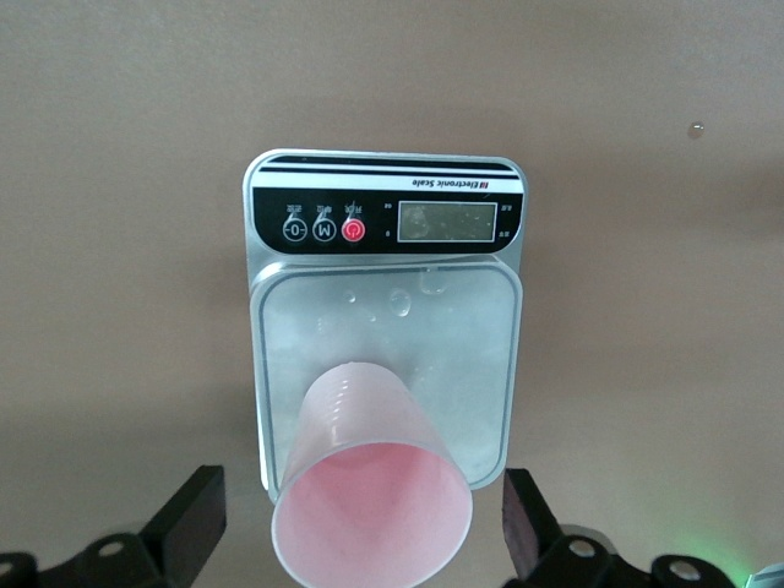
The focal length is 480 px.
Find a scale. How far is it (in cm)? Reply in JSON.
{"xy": [386, 319], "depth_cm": 25.1}
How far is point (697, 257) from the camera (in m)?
0.322
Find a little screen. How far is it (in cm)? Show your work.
Position in the image: (447, 221)
Edges: (398, 221), (495, 221)
Size in pixels = 495 − 398 = 97 px
True size ≈ 5.5 cm
Distance from the camera = focal length × true size ÷ size in pixels = 480 × 5.5 ÷ 97 = 27.2 cm
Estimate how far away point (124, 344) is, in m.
0.259
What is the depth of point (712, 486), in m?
0.402
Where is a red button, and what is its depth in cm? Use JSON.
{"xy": [353, 228], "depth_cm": 24.5}
